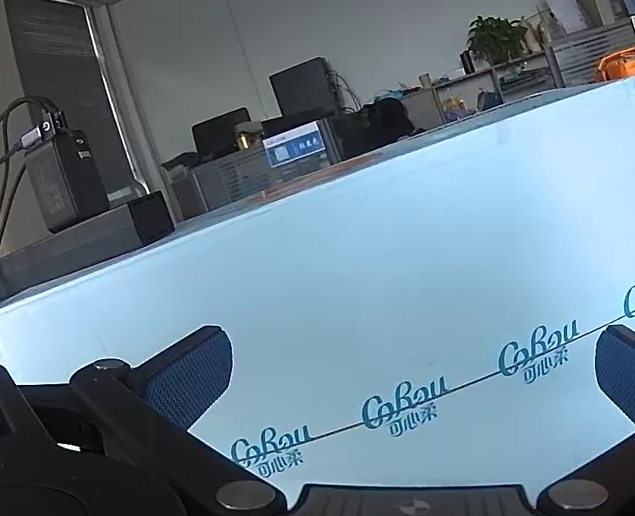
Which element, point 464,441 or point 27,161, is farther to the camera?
point 27,161

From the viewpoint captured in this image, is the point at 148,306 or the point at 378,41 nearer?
the point at 148,306

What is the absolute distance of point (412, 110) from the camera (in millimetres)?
3383

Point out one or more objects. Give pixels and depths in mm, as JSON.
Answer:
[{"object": "long carton", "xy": [354, 267], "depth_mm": 303}]

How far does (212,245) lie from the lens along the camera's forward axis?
0.997ft

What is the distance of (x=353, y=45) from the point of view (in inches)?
144.61

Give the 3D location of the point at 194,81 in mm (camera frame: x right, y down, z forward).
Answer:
(-945, -1280, 4019)

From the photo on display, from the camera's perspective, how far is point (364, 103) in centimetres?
371.1

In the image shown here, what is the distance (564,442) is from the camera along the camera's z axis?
32.2cm

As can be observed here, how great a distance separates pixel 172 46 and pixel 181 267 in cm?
413.5

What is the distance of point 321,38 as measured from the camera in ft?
12.18

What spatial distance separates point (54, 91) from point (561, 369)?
373.7 centimetres

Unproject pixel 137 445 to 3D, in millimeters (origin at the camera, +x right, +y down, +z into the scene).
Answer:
(-26, 27, 75)

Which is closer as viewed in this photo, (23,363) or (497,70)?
(23,363)

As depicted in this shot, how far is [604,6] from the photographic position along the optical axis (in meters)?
2.97

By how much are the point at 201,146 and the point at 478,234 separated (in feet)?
11.93

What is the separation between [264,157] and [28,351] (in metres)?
2.36

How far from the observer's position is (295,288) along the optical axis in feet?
1.01
